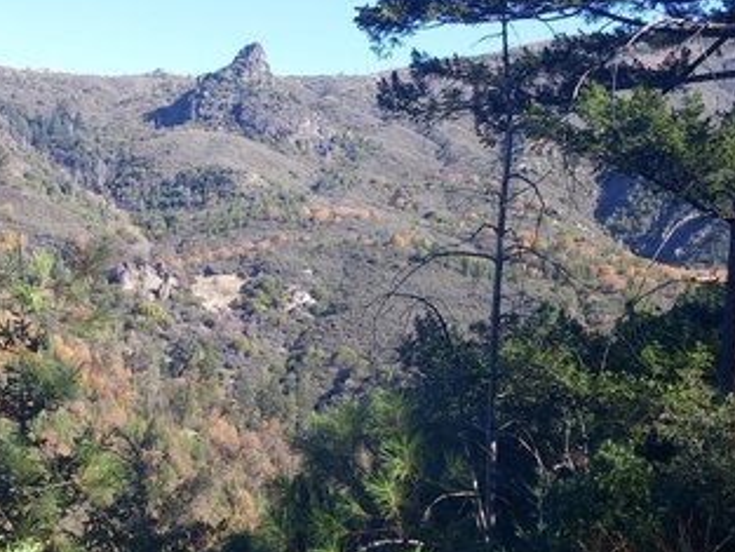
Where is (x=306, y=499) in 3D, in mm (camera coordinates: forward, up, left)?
(20775, -3213, 875)

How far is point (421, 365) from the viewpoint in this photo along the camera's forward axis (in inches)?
999

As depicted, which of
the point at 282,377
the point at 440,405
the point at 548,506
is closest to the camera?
the point at 548,506

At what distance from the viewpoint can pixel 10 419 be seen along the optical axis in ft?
60.1

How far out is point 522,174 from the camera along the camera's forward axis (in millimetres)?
17067

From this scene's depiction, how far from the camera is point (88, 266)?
13378 millimetres

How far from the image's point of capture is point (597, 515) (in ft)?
52.6

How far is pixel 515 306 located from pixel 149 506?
1471 cm

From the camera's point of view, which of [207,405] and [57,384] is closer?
[57,384]

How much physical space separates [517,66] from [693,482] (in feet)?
24.9

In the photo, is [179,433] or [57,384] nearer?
[57,384]

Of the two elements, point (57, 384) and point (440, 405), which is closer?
point (57, 384)

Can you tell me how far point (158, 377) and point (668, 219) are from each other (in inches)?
1195

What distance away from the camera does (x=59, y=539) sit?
16.2m

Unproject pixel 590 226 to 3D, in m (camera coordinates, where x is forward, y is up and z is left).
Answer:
(49.60, 1.59, -7.29)

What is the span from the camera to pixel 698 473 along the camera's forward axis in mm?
15295

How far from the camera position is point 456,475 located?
20.5 metres

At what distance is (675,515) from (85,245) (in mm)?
6497

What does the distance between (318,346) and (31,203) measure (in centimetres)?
1625

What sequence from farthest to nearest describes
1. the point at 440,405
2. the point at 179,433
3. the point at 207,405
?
the point at 207,405
the point at 179,433
the point at 440,405

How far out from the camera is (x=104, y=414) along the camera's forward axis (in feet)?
77.1

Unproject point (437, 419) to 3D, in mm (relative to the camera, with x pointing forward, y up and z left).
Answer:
(24069, -2364, -1141)

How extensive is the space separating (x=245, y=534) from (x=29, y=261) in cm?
1059
